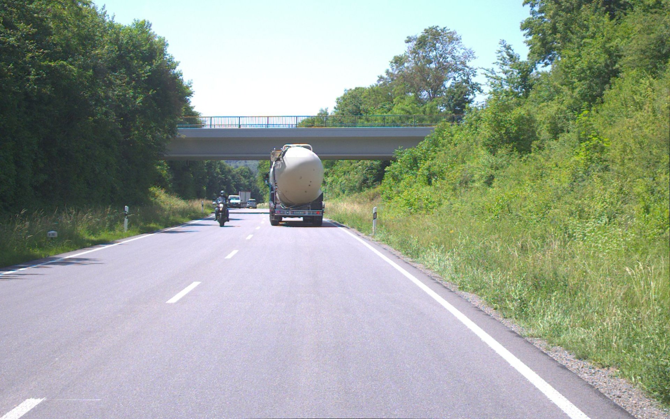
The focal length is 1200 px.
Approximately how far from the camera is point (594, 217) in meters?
30.5

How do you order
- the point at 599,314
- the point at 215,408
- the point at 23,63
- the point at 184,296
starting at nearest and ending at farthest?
the point at 215,408 < the point at 599,314 < the point at 184,296 < the point at 23,63

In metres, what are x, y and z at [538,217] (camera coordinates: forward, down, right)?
(36.25, 0.37, 6.26)

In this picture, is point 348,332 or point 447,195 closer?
point 348,332

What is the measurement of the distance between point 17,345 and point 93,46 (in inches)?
1516

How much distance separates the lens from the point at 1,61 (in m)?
36.2

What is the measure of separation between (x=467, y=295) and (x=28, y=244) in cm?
1576

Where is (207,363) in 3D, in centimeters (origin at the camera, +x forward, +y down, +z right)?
(1059, 139, -111)

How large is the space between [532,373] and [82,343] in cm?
461

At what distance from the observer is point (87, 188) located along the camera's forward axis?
56.0 m

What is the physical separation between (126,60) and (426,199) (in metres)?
20.8

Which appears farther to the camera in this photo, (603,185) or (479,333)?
(603,185)

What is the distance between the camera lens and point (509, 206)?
4268cm

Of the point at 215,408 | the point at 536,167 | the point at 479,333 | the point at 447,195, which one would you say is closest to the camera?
the point at 215,408

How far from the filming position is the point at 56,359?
11018 mm

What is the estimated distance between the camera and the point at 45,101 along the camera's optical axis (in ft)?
157

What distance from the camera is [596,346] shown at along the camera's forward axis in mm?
12000

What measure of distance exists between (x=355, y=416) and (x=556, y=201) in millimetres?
27853

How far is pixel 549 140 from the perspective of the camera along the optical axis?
4986 centimetres

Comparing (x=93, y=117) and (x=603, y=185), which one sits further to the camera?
(x=93, y=117)

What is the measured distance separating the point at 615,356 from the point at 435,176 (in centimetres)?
6305

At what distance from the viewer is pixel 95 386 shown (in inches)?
366

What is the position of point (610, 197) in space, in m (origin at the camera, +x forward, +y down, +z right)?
(30.29, -0.21, 7.04)
